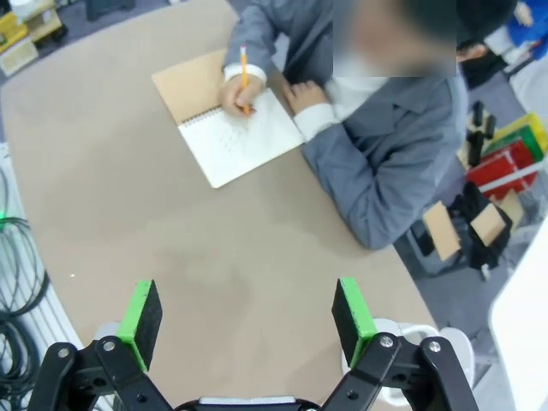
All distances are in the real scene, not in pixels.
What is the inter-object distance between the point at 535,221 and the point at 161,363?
285.3cm

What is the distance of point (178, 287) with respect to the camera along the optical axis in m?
0.489

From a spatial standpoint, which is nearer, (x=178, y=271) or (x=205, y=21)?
(x=178, y=271)

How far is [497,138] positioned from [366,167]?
2292 mm

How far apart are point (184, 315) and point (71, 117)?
436 mm

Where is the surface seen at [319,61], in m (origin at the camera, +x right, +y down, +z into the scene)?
(0.091, -0.307, 0.576)

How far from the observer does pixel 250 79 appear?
530 millimetres

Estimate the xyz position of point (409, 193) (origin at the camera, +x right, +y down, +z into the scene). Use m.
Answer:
(0.226, -0.033, 0.490)

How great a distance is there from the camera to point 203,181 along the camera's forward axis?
54.0 cm

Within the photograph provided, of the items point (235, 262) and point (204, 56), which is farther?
point (204, 56)

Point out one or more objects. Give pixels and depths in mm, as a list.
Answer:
- tan cover [190,86]: 577 mm

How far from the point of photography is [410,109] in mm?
460

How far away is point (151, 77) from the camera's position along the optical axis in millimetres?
562

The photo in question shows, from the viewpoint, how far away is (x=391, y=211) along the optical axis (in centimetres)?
51.1

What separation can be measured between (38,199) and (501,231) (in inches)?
69.23

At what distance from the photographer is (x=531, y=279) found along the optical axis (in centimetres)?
72.9

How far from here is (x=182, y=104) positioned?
0.563 m

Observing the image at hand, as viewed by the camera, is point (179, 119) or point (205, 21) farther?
point (205, 21)
